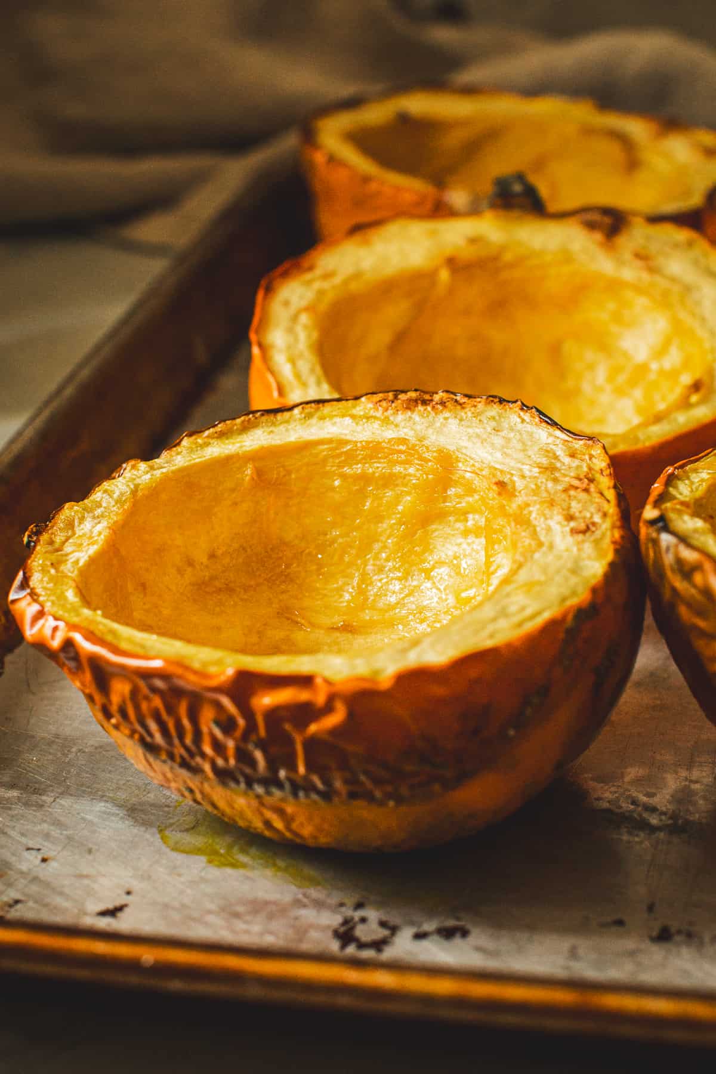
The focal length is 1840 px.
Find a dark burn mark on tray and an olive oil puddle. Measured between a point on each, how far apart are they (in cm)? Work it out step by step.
Dark burn mark on tray: pixel (361, 941), depth ≈ 38.3 cm
Olive oil puddle: pixel (232, 846), depth ≈ 41.3 cm
Gap across the image ≈ 3.2 cm
Depth gap = 41.3 − 38.3 = 3.0 cm
Distance = √(gap across the image² + depth gap²) = √(3.2² + 3.0²) = 4.4 cm
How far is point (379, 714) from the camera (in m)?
0.369
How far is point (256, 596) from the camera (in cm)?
45.2
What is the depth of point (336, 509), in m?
0.461
